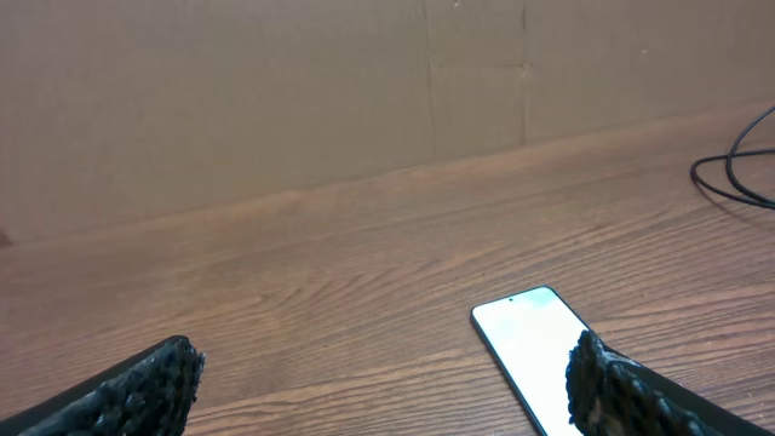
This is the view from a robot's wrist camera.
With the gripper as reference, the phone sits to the right.
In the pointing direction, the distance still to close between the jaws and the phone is 0.167 m.
